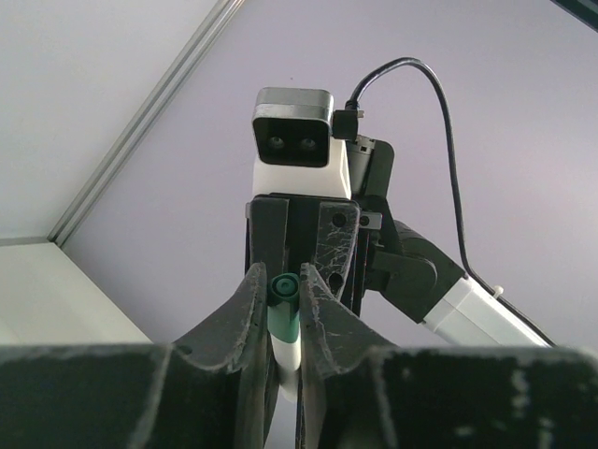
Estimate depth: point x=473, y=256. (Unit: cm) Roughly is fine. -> 72 cm
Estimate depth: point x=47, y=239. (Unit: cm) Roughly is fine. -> 83 cm
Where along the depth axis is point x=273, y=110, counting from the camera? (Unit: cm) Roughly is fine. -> 21 cm
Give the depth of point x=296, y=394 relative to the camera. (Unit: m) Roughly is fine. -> 0.18 m
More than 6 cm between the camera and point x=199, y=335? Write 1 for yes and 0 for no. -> 1
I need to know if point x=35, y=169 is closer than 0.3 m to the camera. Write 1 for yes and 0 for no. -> 0
